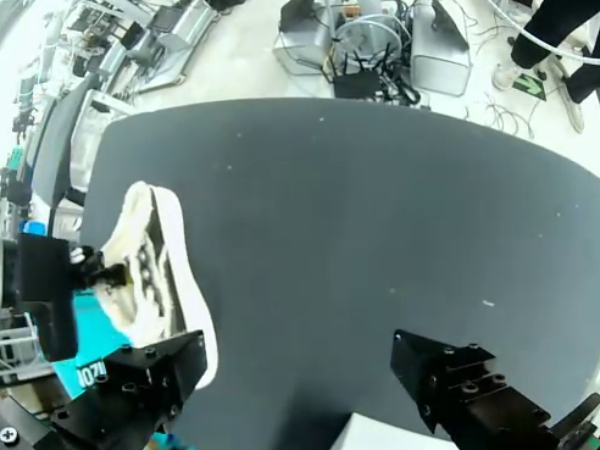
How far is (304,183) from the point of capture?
0.316m

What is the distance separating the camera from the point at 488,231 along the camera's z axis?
232 mm

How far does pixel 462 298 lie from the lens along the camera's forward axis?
235 mm

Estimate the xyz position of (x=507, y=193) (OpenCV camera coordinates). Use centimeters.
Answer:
(24.0, -4.3, 22.6)

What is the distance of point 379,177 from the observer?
0.284m

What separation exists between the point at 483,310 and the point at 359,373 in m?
0.165

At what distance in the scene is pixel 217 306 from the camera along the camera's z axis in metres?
0.345

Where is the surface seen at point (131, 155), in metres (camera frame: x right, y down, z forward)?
(-0.377, -0.165, 0.476)

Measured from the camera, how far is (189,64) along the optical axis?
155.6cm

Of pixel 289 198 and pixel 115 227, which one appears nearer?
pixel 289 198

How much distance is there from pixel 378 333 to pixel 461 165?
21.7 centimetres

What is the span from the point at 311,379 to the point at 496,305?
0.803 feet

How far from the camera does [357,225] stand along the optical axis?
0.287m

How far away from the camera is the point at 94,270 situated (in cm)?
18.2

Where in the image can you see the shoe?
(150, 277)

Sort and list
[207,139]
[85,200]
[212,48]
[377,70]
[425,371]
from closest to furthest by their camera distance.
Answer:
[425,371], [207,139], [85,200], [377,70], [212,48]

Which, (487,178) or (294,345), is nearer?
(487,178)

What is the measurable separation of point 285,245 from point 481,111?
1.147 metres
